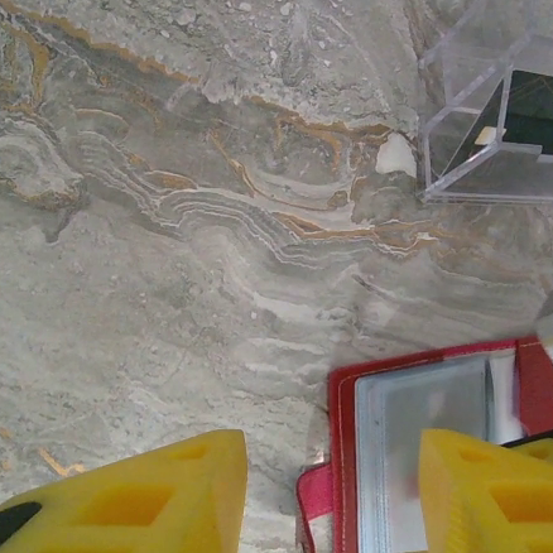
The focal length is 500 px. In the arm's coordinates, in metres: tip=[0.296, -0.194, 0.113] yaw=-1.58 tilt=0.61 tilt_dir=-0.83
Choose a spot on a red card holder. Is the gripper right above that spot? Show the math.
Red card holder: at (548, 405)
Spot straight below the gripper: (209, 355)
Offset right in the picture ≈ 0.171 m
Offset up in the picture ≈ -0.042 m
Picture right, in the arm's axes = (cos(yaw), sin(yaw)) = (cos(-1.58), sin(-1.58)) = (-0.009, -1.000)
Picture up, in the arm's axes = (-sin(yaw), cos(yaw)) = (1.000, -0.009)
Move = offset right × picture right + offset up × picture up = 0.171 × (-0.009, -1.000) + (-0.042) × (1.000, -0.009) = (-0.044, -0.171) m
Goal = tip + move = (0.296, -0.194) + (-0.044, -0.171) = (0.252, -0.365) m
Distance to move = √((-0.044)² + (-0.171)²) = 0.177 m
Lined up (within 0.02 m)? 0.177 ≥ 0.02, so no
